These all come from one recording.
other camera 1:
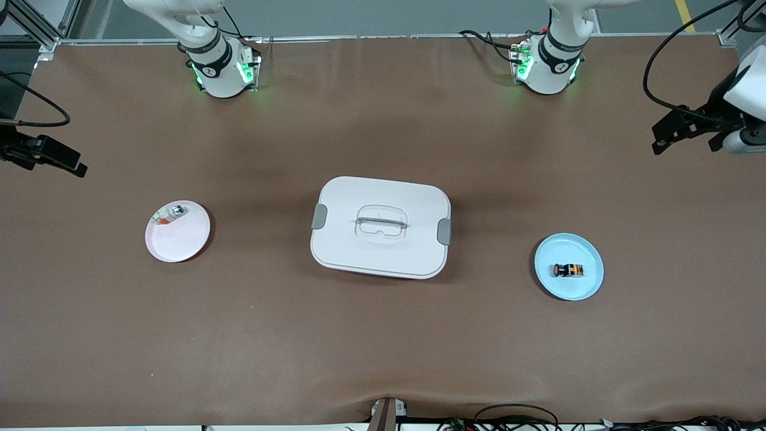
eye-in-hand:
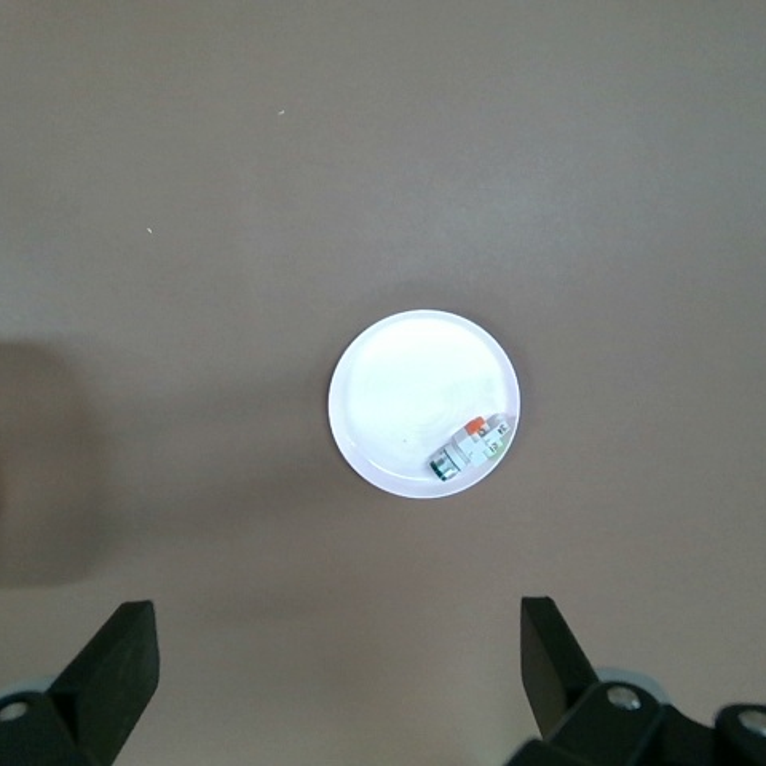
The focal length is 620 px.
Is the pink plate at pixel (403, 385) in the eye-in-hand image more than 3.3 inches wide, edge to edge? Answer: yes
